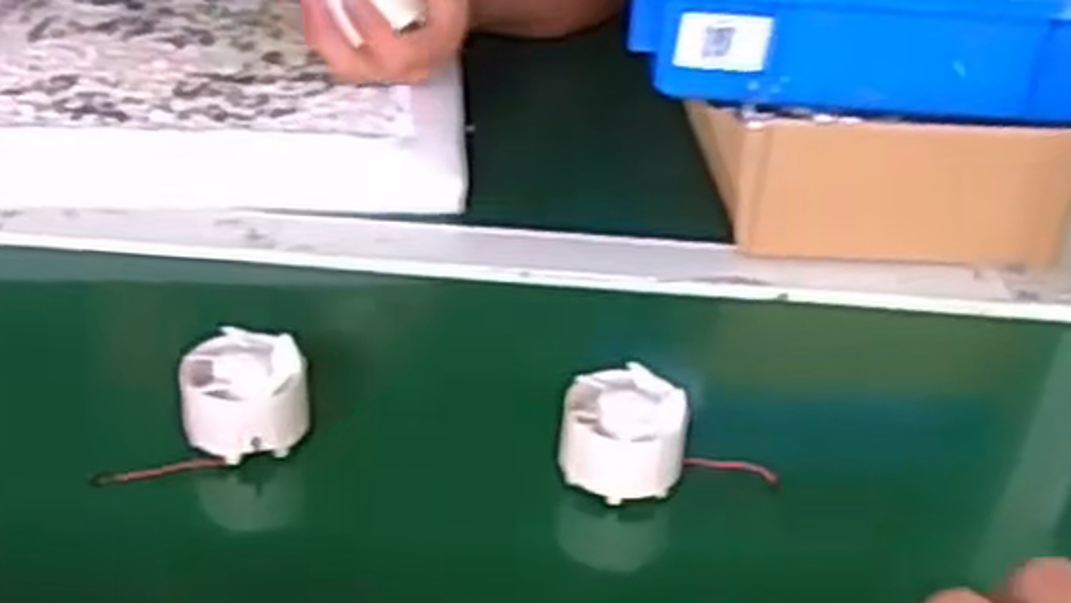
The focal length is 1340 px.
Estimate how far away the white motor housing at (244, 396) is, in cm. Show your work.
Endpoints: (234, 327), (234, 466)
True span ≈ 6.1 cm
Apparent span = 466 − 327 = 139 px
Distance = focal length × true span / apparent span = 1340 × 6.1 / 139 = 58.8 cm
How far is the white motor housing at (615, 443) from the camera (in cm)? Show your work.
Endpoints: (624, 365), (623, 506)
True span ≈ 6.1 cm
Apparent span = √((624 − 623)² + (506 − 365)²) = 141 px
Distance = focal length × true span / apparent span = 1340 × 6.1 / 141 = 58.0 cm
